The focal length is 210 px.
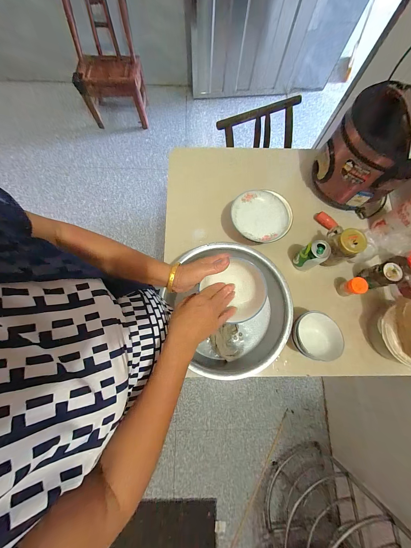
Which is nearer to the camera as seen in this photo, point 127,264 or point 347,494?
point 127,264

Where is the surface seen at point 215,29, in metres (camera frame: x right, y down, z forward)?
(0.065, -1.667, 1.441)

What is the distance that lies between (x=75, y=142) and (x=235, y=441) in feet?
7.22

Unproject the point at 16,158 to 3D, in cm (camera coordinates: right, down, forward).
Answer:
(-127.7, -77.9, 143.0)

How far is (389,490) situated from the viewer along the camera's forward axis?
845mm

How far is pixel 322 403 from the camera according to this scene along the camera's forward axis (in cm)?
117.0

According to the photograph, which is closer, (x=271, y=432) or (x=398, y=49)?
(x=398, y=49)

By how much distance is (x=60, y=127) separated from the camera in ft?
5.31

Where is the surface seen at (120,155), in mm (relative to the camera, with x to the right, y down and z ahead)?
(-611, -848, 1517)

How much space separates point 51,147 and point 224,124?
4.679 feet

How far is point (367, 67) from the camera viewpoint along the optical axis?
35.56 inches

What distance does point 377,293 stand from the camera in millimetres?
733

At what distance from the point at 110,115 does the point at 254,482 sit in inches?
98.18

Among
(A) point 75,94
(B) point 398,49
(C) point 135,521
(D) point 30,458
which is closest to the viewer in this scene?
(D) point 30,458

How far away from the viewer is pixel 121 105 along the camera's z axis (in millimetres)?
1546

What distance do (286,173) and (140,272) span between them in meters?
0.69

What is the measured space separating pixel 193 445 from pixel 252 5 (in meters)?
2.71

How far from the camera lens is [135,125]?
159.8 cm

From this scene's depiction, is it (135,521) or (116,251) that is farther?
(135,521)

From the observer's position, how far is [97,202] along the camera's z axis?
1.42m

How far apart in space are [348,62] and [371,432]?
9.292 ft

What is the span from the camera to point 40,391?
18.1 centimetres

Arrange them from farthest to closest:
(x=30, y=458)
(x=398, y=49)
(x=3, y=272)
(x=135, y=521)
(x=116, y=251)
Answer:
(x=135, y=521), (x=398, y=49), (x=116, y=251), (x=3, y=272), (x=30, y=458)
